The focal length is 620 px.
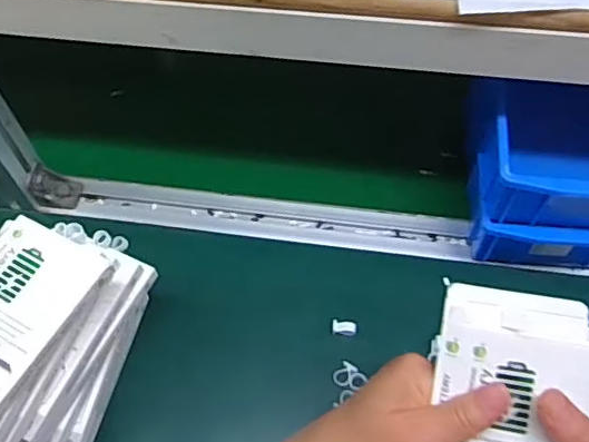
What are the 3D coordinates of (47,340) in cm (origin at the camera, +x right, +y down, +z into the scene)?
(-14.7, 7.1, 36.8)

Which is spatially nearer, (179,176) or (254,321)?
(254,321)

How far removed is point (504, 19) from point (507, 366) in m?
0.198

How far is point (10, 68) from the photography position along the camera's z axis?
602 millimetres

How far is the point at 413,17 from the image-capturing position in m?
0.373

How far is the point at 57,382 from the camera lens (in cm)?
39.4

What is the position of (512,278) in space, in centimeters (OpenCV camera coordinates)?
(17.7, 4.7, 51.2)

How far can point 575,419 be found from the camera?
0.315 meters

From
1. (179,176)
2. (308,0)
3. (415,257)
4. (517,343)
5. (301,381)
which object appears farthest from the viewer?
(179,176)

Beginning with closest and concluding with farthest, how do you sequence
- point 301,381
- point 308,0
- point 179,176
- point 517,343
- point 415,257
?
point 517,343
point 308,0
point 301,381
point 415,257
point 179,176

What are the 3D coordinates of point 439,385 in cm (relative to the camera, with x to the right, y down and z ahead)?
(7.8, 8.9, 33.8)

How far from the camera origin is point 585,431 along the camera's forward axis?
313mm

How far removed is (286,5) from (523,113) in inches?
11.33

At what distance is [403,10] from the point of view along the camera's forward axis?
1.223ft

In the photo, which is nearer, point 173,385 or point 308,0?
point 308,0

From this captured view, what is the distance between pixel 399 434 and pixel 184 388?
206mm

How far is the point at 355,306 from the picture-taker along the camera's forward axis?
497 millimetres

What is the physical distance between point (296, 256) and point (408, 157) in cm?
20.5

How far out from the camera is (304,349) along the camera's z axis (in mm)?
485

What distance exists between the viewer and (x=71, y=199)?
0.561 metres

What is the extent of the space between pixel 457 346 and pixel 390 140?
0.366 metres

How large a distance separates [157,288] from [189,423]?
0.113m

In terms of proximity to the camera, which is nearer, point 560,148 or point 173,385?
point 173,385
